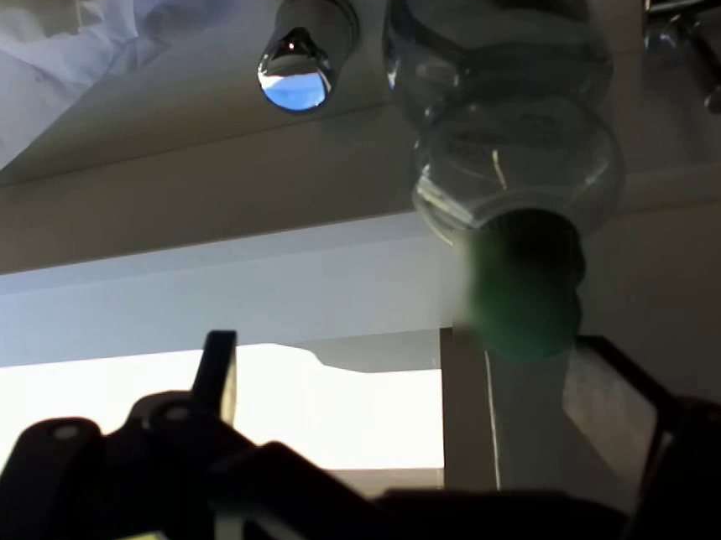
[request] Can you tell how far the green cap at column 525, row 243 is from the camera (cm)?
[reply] 15.7 cm
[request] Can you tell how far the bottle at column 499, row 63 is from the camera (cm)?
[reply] 19.3 cm
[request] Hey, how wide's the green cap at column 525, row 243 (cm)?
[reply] 2.6 cm
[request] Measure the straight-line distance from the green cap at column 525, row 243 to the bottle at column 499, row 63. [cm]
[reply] 7.0 cm
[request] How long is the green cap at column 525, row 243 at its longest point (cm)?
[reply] 3.9 cm
